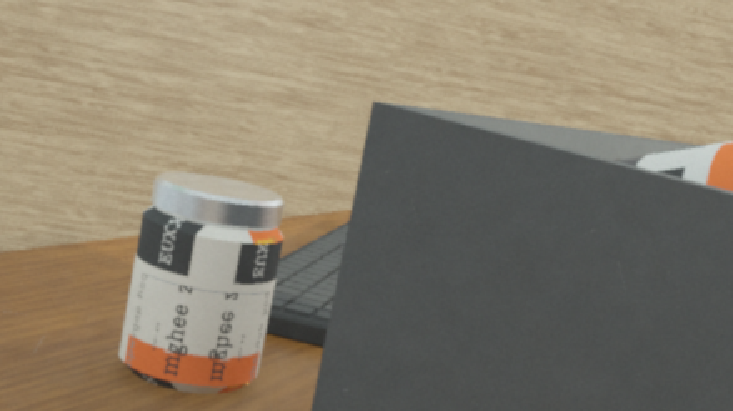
the jar at (x=202, y=283) distance from lens (inches) ... 22.4
pixel (x=482, y=323) distance to camera (inches) ... 13.3
pixel (x=587, y=135) camera depth (inches) ... 17.8
spatial distance pixel (x=269, y=363) to pixel (x=482, y=270) (inches) ... 13.3
pixel (x=482, y=270) compared to pixel (x=324, y=258), nearer ... pixel (x=482, y=270)
pixel (x=392, y=150) distance from the jar at (x=202, y=283) (inches) ... 9.2
